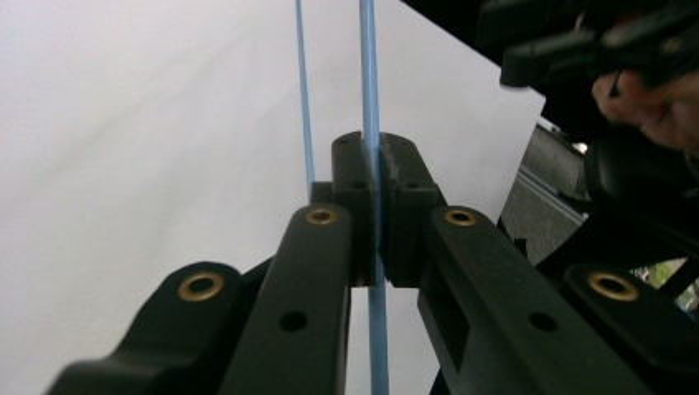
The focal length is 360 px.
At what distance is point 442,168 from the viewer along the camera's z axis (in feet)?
1.242

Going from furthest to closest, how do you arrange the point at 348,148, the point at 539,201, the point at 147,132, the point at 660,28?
the point at 539,201 → the point at 147,132 → the point at 660,28 → the point at 348,148

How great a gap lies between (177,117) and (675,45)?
0.330 meters

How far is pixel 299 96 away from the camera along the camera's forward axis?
364 mm

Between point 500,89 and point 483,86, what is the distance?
0.028 metres

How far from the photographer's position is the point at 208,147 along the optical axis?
30.3cm

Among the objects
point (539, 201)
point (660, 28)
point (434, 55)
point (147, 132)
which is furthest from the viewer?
point (539, 201)

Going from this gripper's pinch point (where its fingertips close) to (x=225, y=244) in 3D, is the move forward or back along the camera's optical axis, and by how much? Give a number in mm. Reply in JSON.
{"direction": "forward", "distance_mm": 160}

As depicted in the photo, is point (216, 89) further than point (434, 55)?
No

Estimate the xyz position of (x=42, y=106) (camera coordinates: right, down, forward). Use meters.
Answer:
(-0.238, -0.071, 0.274)

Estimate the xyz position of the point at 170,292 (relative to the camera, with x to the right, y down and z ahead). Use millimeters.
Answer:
(-30, 16, 60)

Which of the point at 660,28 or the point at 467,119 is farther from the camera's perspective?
the point at 467,119

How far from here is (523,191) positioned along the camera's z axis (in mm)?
1529

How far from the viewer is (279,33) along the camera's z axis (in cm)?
40.0

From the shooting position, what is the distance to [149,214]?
26.1cm

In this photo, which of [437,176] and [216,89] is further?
[437,176]

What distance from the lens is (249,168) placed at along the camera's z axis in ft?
1.003

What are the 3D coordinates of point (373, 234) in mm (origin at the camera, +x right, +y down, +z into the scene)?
(6, 9, 92)

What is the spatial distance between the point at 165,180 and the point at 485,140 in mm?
341

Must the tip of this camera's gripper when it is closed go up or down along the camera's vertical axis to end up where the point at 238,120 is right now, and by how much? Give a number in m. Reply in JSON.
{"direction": "up", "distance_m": 0.065}

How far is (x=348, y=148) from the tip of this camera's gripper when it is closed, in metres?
0.013

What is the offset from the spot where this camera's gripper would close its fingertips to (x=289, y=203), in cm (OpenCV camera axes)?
(-5.5, 0.9, 19.4)

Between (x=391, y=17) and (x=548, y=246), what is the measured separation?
1264 mm

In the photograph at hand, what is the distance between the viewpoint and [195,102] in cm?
32.0

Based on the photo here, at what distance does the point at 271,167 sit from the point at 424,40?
0.307m

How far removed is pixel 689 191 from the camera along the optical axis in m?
0.355

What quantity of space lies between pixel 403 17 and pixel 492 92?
162 millimetres
